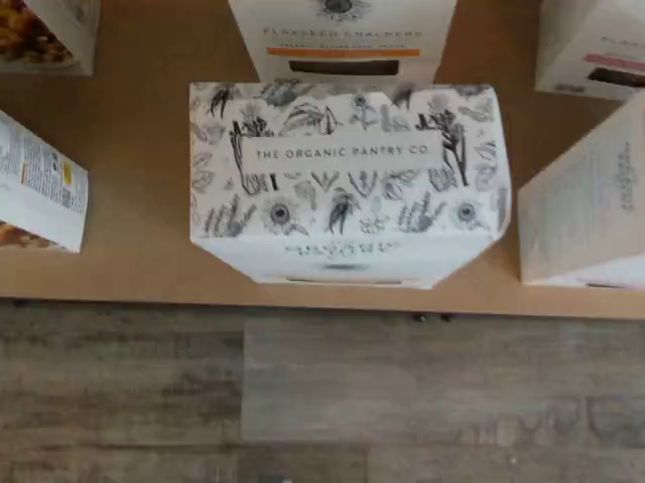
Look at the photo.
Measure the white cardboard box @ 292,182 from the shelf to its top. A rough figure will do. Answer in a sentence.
The white cardboard box @ 292,182 stands 19 cm high.
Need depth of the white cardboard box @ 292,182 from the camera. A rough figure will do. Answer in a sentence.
Seen from the camera, the white cardboard box @ 292,182 lies at a depth of 23 cm.
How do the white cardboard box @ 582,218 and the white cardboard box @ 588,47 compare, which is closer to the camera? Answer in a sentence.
Of the white cardboard box @ 588,47 and the white cardboard box @ 582,218, the one nearer the lens is the white cardboard box @ 582,218.
